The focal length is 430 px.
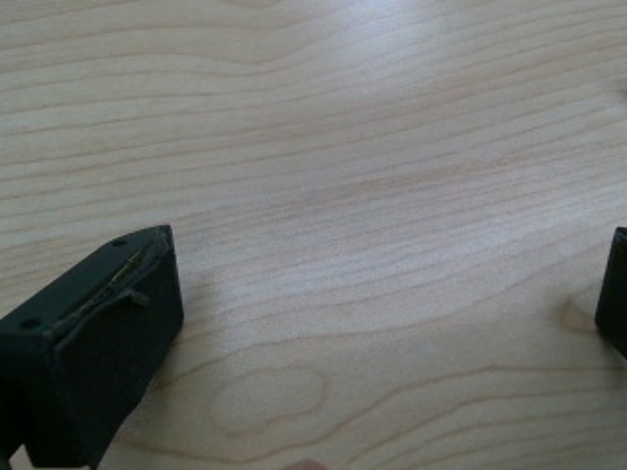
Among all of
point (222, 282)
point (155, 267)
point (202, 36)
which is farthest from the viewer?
point (202, 36)

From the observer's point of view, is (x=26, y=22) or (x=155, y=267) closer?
(x=155, y=267)

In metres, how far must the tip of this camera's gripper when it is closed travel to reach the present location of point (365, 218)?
0.009

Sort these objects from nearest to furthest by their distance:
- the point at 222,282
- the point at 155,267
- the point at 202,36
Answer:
the point at 155,267, the point at 222,282, the point at 202,36

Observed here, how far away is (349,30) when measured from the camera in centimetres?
13.4

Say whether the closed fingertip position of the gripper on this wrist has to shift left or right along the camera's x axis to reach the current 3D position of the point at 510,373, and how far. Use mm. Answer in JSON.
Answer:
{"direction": "right", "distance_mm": 25}

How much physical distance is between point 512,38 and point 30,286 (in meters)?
0.151

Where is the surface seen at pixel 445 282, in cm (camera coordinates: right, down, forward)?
(3.2, 1.1, 9.9)

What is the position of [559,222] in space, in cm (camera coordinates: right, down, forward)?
(6.2, -0.3, 10.3)

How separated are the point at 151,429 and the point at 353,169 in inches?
3.02

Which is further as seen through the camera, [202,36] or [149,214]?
[202,36]

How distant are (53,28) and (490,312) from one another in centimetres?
15.8

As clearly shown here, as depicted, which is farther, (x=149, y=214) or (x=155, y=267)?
(x=149, y=214)

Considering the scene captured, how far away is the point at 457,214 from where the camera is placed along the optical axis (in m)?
0.106

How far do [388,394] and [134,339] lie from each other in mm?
52

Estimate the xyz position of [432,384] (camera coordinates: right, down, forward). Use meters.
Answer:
(0.026, 0.033, 0.091)

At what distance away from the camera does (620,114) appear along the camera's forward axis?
0.114m

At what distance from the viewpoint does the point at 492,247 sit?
102 mm

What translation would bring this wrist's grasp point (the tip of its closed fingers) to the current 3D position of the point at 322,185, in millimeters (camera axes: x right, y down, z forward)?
(-16, -15, 1)

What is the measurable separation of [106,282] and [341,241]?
54 millimetres

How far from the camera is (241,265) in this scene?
105 millimetres

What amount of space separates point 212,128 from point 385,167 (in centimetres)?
5.0

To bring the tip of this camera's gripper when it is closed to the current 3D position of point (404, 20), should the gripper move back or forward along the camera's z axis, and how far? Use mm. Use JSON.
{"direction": "forward", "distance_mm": 23}

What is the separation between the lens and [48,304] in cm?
6.4

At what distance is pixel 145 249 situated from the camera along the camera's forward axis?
79 millimetres

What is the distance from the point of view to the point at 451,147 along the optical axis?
4.47 inches

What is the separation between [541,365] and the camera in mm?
90
